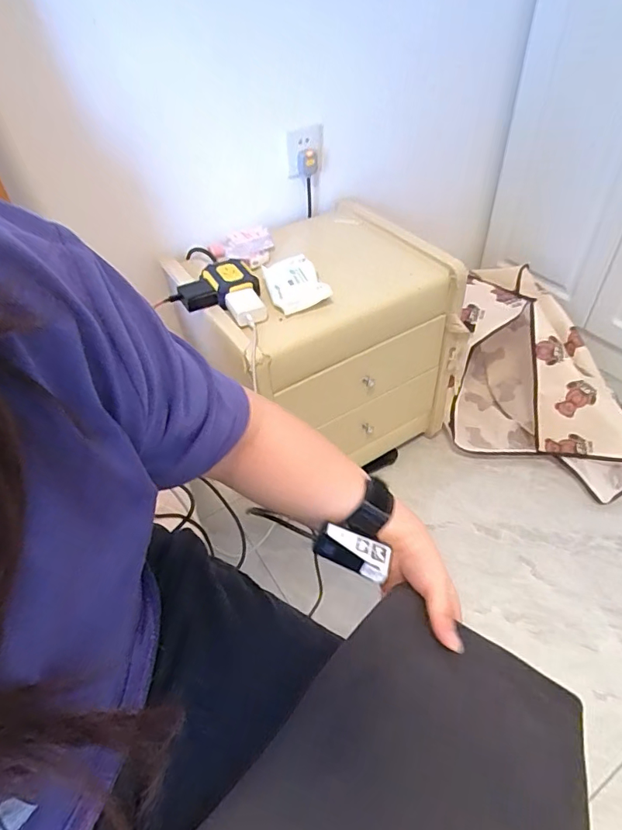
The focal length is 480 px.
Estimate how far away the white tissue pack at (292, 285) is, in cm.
87.3
